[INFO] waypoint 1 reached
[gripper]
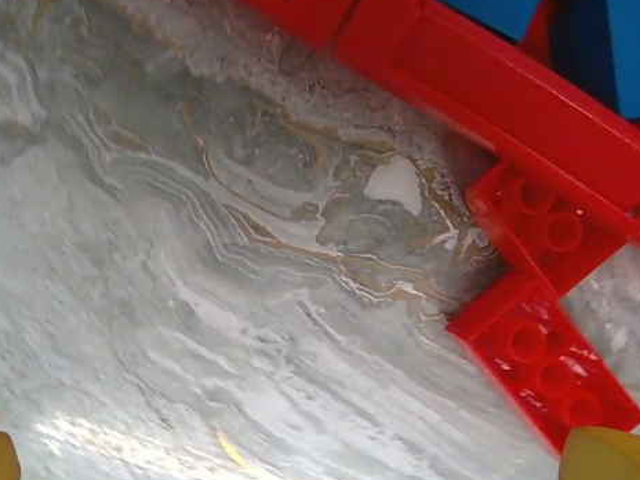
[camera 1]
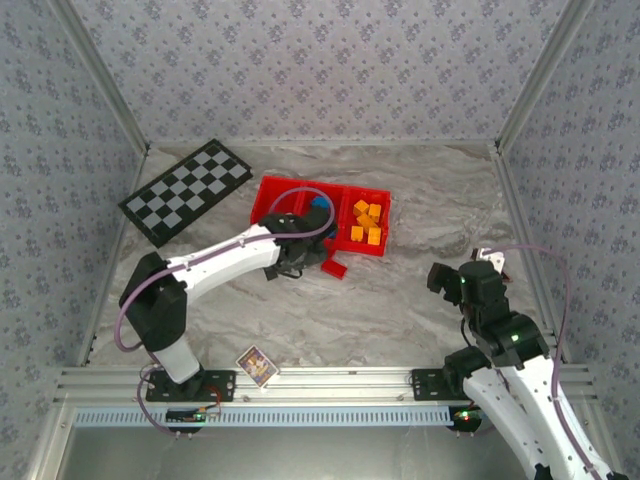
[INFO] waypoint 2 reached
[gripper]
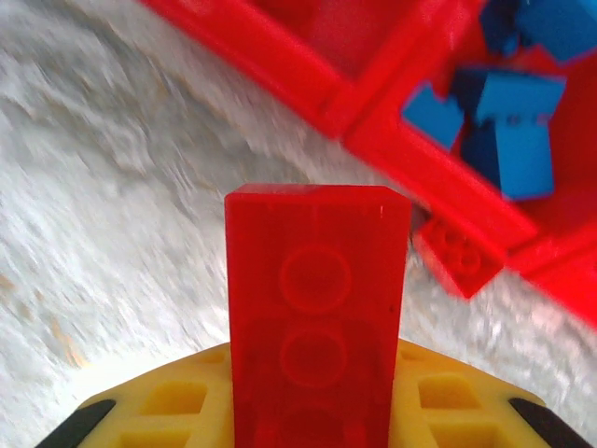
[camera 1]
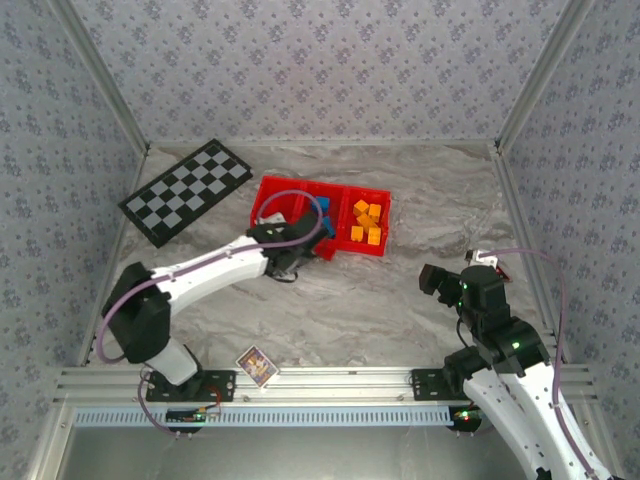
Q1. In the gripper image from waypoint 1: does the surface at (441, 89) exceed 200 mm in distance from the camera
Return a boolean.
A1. false

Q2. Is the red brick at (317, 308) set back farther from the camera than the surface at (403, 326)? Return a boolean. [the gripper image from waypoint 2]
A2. false

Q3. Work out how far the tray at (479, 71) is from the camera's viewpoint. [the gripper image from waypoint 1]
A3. 152 mm

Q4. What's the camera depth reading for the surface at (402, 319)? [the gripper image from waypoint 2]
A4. 213 mm

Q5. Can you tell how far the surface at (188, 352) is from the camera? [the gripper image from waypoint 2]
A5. 191 mm

